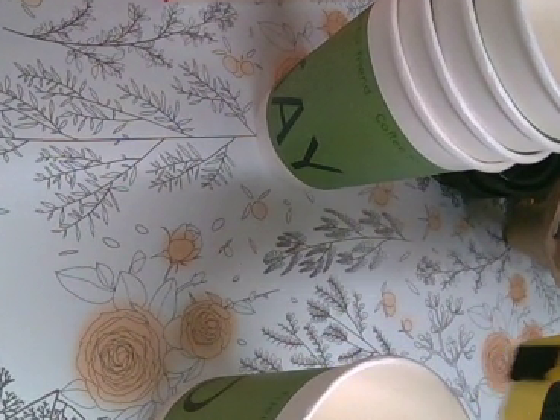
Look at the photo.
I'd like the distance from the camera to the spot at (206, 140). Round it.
29 centimeters
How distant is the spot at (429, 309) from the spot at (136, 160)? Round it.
20 centimeters
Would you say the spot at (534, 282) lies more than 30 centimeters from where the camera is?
yep
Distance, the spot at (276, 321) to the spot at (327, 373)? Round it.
12 centimeters
